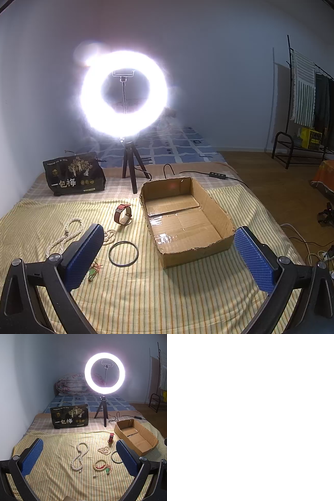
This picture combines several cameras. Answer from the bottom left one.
From the camera, how far is the spot at pixel x=74, y=485?
=> Approx. 247 mm.
Is the black bag located at x=69, y=418 further back in the scene than the yellow striped cloth located at x=53, y=478?
=> Yes.
Estimate depth: the spot at pixel x=72, y=423.
=> Approx. 561 mm.
